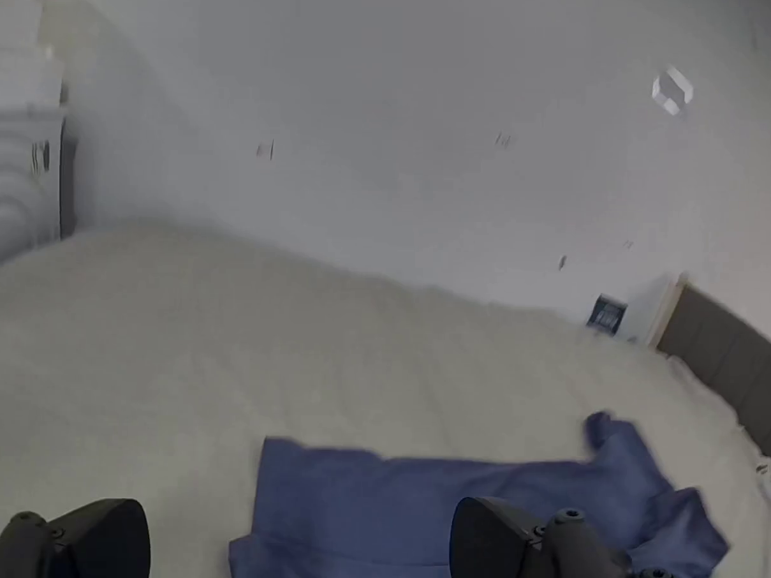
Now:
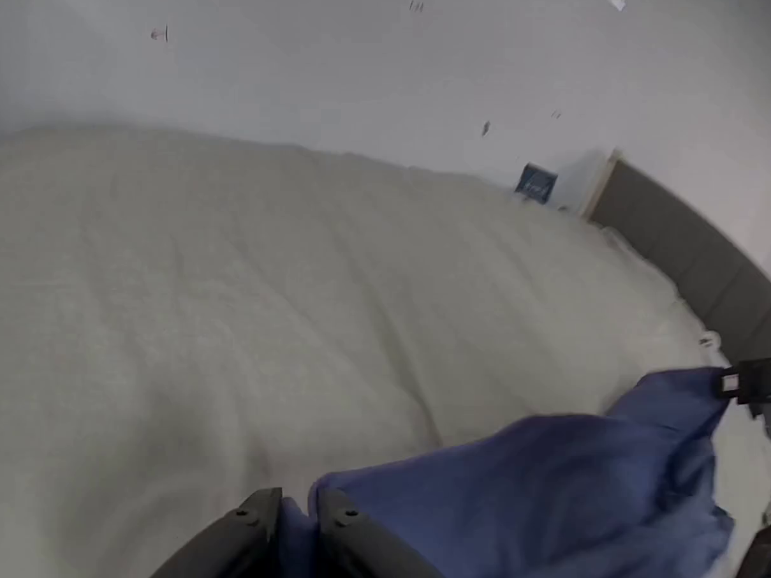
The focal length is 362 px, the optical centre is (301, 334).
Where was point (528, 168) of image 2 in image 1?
[600, 300]
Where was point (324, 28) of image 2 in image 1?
[417, 161]
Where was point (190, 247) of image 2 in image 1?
[294, 393]
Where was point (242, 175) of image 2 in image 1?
[338, 313]
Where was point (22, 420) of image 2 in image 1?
hidden
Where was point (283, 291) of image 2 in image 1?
[379, 452]
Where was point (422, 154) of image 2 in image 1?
[500, 289]
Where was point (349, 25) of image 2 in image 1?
[440, 159]
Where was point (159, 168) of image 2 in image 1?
[260, 294]
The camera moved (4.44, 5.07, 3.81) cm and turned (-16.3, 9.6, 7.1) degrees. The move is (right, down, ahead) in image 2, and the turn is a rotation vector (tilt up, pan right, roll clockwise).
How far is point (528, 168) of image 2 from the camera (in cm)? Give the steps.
In image 1: (600, 300)
Lens distortion: too large to triangulate
Estimated depth ≈ 103.6 cm
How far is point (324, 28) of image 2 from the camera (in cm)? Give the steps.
In image 1: (417, 161)
Lens distortion: too large to triangulate
Estimated depth ≈ 71.0 cm
